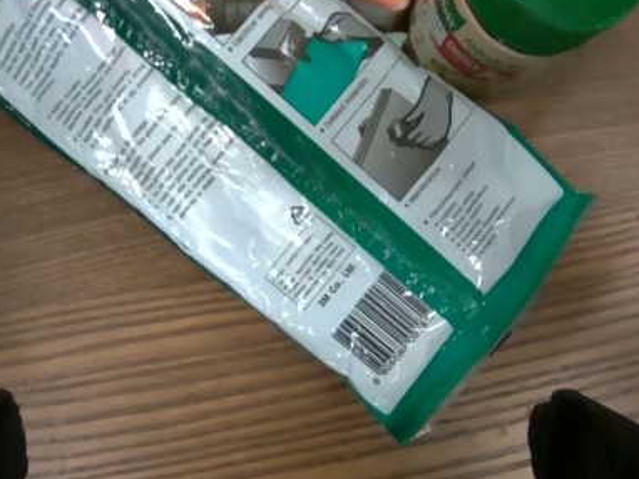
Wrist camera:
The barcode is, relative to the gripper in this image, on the right.
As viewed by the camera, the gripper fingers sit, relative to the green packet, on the left.
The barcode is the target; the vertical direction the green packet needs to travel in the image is down.
